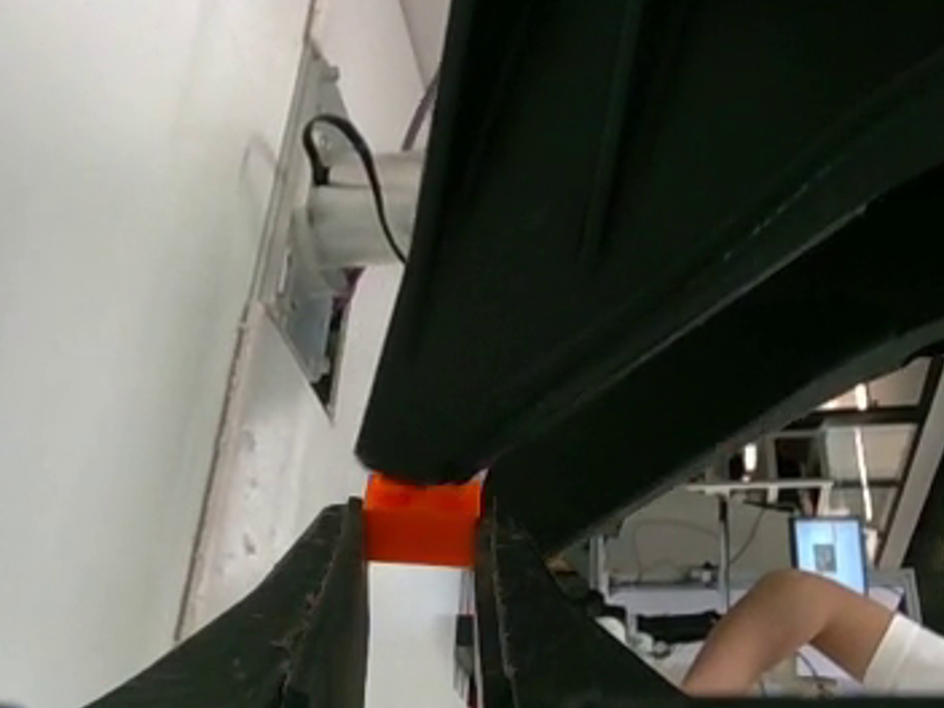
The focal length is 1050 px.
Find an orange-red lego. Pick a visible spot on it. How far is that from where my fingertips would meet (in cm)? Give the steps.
Where the fingertips would meet: pixel (420, 532), depth ~ 14.9 cm
Orange-red lego: pixel (425, 516), depth ~ 13.9 cm
Forward = object depth - fingertip depth = 13.9 - 14.9 = -1.0 cm
Right of the fingertips ~ 0.1 cm
Down from the fingertips ~ -0.3 cm
Straight-line distance = sqrt(forward**2 + right**2 + down**2) = sqrt((-1.0)**2 + 0.1**2 + (-0.3)**2) = 1.0 cm
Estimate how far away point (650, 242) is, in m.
0.13
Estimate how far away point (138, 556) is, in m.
0.42
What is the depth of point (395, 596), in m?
0.78
